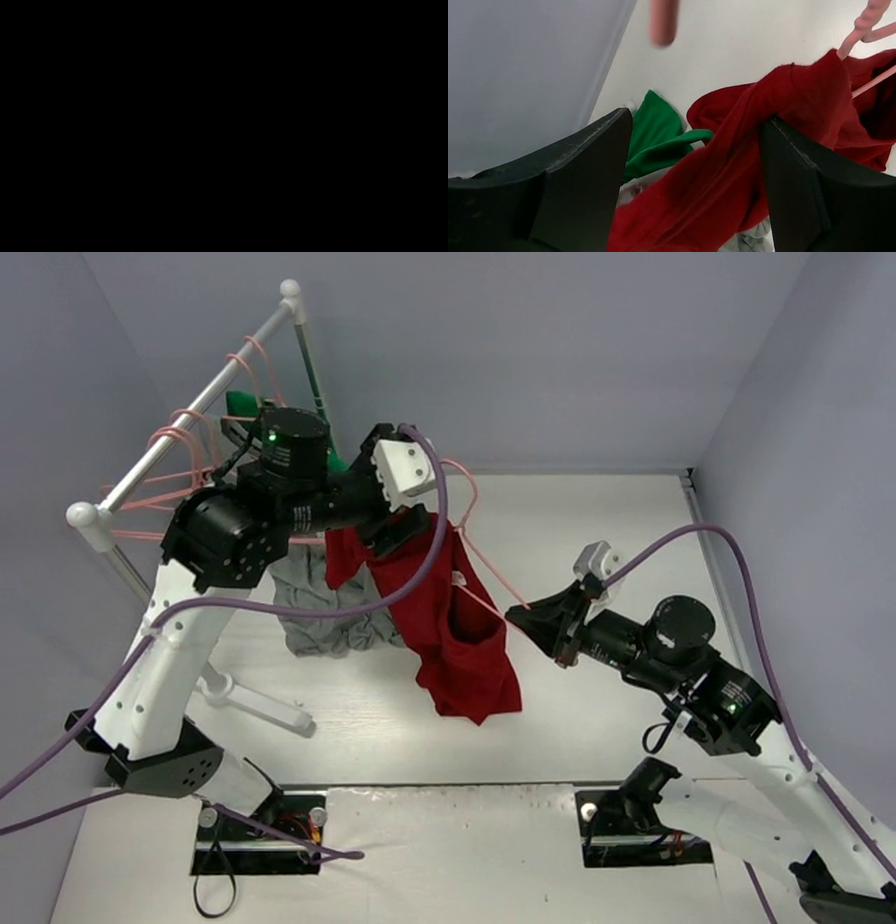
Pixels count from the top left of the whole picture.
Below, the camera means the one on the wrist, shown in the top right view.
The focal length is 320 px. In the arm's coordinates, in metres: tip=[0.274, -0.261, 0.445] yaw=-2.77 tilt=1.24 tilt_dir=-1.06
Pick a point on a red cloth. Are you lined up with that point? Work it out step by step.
Red cloth: pixel (798, 98)
Spot straight below the gripper: (801, 168)
Offset right in the picture ≈ 0.049 m
Offset up in the picture ≈ 0.002 m
Picture right, in the arm's axes = (cos(yaw), sin(yaw)) = (cos(-2.77), sin(-2.77)) = (-0.932, -0.363)
Picture up, in the arm's axes = (-sin(yaw), cos(yaw)) = (0.363, -0.932)
Move = offset right · picture right + offset up · picture up = 0.049 · (-0.932, -0.363) + 0.002 · (0.363, -0.932) = (-0.045, -0.020) m
New position = tip + move = (0.274, -0.261) + (-0.045, -0.020) = (0.229, -0.281) m
Distance to move = √((-0.045)² + (-0.020)²) = 0.049 m
Lined up (within 0.02 m)? 0.049 ≥ 0.02, so no
